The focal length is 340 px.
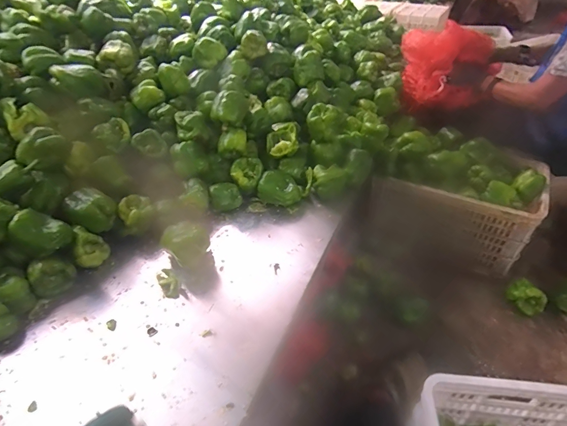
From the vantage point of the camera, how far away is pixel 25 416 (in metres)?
0.53

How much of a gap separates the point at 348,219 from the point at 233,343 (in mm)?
681

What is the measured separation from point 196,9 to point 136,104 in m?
0.50

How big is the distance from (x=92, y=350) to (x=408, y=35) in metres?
1.41

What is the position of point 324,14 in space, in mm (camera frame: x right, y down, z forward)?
(190, -914, 1596)

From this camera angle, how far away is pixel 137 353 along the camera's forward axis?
607mm

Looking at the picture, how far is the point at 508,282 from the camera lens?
1164 mm

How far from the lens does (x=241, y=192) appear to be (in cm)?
90.5

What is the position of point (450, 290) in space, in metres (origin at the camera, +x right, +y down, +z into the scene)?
(0.590, 0.273, 1.218)

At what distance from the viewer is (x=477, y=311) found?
1.15 m

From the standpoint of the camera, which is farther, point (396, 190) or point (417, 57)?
point (417, 57)

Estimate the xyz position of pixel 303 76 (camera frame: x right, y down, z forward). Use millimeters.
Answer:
(62, -414, 1049)

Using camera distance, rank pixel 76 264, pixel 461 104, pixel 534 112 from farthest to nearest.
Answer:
pixel 461 104 > pixel 534 112 > pixel 76 264

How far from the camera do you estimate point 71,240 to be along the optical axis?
27.79 inches

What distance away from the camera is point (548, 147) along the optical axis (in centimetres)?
113.1

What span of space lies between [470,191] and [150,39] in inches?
42.87

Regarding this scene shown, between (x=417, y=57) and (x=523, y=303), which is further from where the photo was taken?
(x=417, y=57)

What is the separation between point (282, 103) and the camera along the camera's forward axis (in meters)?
1.00

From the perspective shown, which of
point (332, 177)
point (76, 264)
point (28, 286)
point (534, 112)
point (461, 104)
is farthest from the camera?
point (461, 104)

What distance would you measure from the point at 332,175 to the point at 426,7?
1788 millimetres

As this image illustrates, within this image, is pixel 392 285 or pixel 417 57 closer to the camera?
pixel 392 285

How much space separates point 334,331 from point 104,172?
2.439 feet

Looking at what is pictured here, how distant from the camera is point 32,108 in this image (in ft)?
2.49
